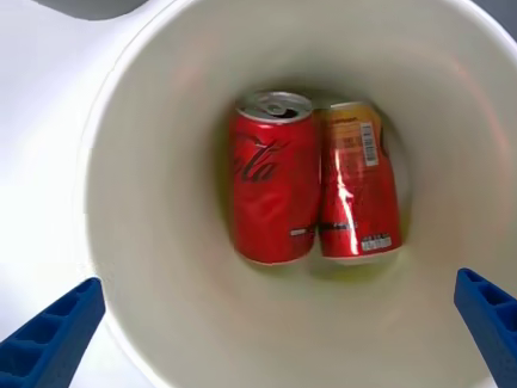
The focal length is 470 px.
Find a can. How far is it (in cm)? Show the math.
Pixel: (275, 152)
Opposite edges: (275, 92), (275, 264)
Span in the image = 264 - 92 = 172 px
Real span ≈ 12.6 cm
Distance from the camera = focal length · real span / span in the image = 470 · 12.6 / 172 = 34.4 cm
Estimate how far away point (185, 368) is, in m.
0.212
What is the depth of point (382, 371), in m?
0.238
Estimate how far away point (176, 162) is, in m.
0.294
